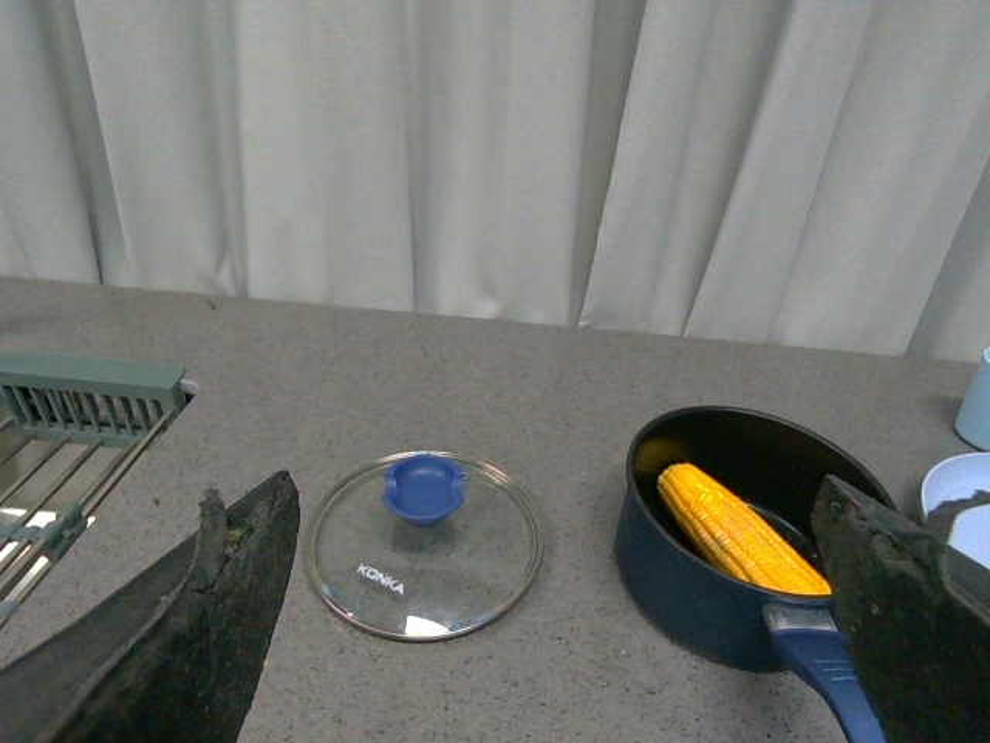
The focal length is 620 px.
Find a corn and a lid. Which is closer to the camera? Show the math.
Corn: at (730, 534), depth ≈ 38.9 cm
Lid: at (424, 545), depth ≈ 44.5 cm
Comparison: 38.9 < 44.5
Closer: corn
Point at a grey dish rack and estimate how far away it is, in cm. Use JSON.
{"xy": [81, 417], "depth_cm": 63.0}
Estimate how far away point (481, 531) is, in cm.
46.0
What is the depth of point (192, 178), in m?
0.678
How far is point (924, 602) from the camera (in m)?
0.075
